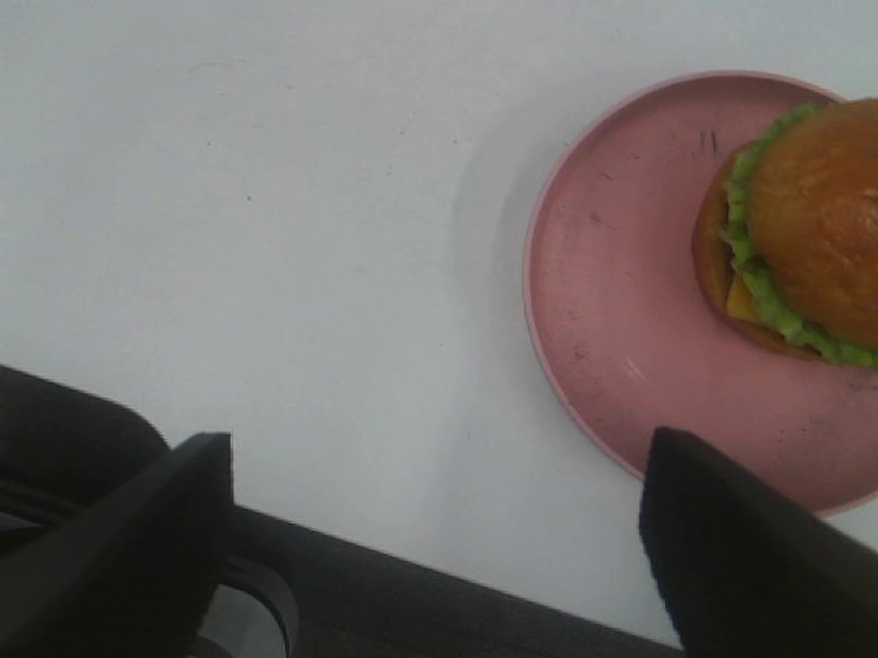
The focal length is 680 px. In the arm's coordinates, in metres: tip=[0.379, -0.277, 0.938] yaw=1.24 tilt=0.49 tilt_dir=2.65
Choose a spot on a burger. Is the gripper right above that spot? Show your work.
Burger: at (803, 233)
Spot straight below the gripper: (392, 422)
Offset right in the picture ≈ 0.145 m
Offset up in the picture ≈ 0.072 m
Picture right, in the arm's axes = (cos(yaw), sin(yaw)) = (cos(1.24), sin(1.24)) = (0.325, 0.946)
Picture up, in the arm's axes = (-sin(yaw), cos(yaw)) = (-0.946, 0.325)
Move = offset right × picture right + offset up × picture up = 0.145 × (0.325, 0.946) + 0.072 × (-0.946, 0.325) = (-0.021, 0.161) m
New position = tip + move = (0.379, -0.277) + (-0.021, 0.161) = (0.358, -0.116) m
Distance to move = √((-0.021)² + 0.161²) = 0.162 m
Lined up (within 0.02 m)? 0.162 ≥ 0.02, so no
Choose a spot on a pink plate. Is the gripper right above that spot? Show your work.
Pink plate: at (618, 303)
Spot straight below the gripper: (392, 422)
Offset right in the picture ≈ 0.107 m
Offset up in the picture ≈ 0.056 m
Picture right, in the arm's axes = (cos(yaw), sin(yaw)) = (cos(1.24), sin(1.24)) = (0.325, 0.946)
Picture up, in the arm's axes = (-sin(yaw), cos(yaw)) = (-0.946, 0.325)
Move = offset right × picture right + offset up × picture up = 0.107 × (0.325, 0.946) + 0.056 × (-0.946, 0.325) = (-0.018, 0.119) m
New position = tip + move = (0.379, -0.277) + (-0.018, 0.119) = (0.361, -0.158) m
Distance to move = √((-0.018)² + 0.119²) = 0.120 m
Lined up (within 0.02 m)? 0.120 ≥ 0.02, so no
